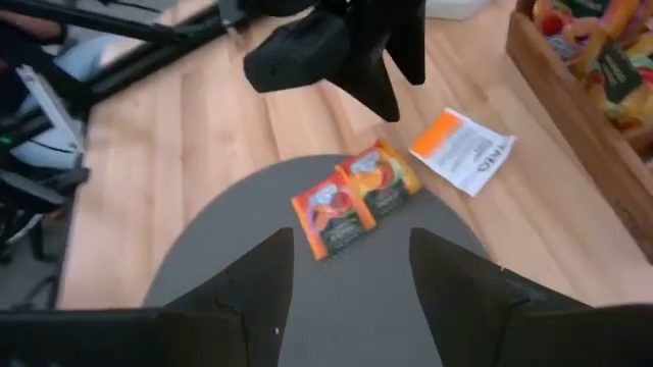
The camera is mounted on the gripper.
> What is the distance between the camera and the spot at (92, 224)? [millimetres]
460
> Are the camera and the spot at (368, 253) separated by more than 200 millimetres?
yes
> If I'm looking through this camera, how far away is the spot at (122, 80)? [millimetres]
581
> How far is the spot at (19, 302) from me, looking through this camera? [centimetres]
40
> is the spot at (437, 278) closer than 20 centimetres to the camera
yes
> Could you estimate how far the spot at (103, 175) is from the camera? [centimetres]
50
